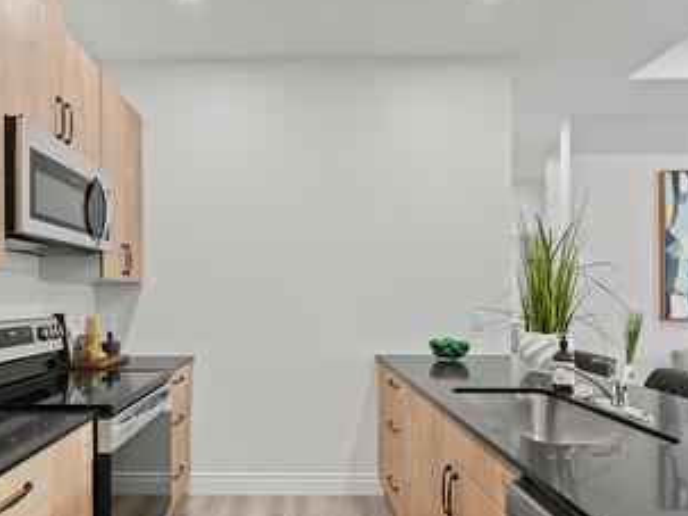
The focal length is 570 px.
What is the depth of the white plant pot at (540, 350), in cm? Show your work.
Edge pixels: (516, 349), (558, 349)
Real size ≈ 19.6 cm
Apparent size = 558 - 516 = 42 px
Distance = focal length * real size / apparent size = 570 * 19.6 / 42 = 266.0 cm
